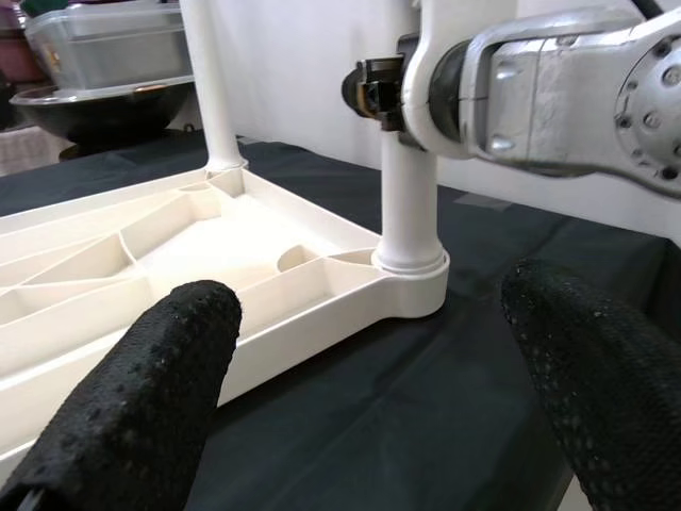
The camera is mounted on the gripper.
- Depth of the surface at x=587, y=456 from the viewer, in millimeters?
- Approximately 71 millimetres
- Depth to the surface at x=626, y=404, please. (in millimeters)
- Approximately 64 millimetres
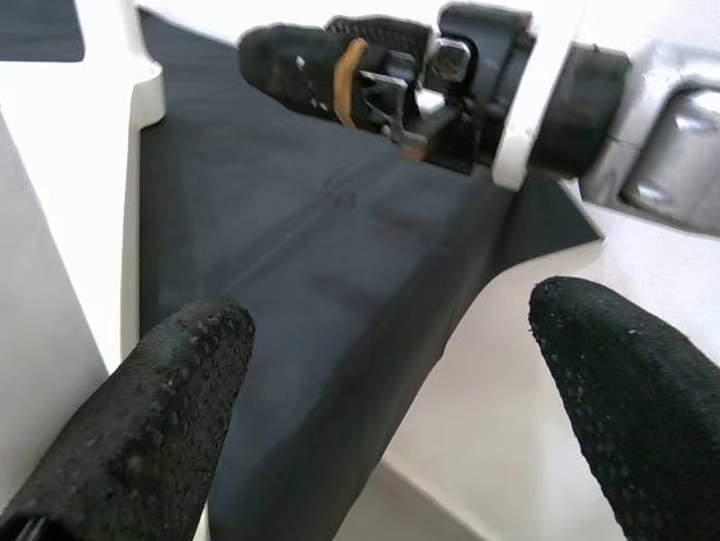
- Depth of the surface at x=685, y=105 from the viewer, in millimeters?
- Approximately 129 millimetres
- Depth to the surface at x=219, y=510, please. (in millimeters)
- Approximately 147 millimetres
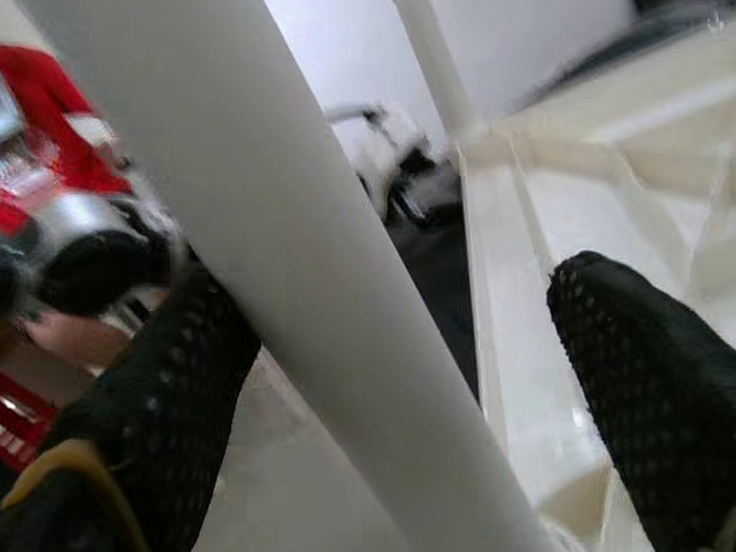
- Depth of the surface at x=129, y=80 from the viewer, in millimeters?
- Approximately 63 millimetres
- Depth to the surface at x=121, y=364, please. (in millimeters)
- Approximately 64 millimetres
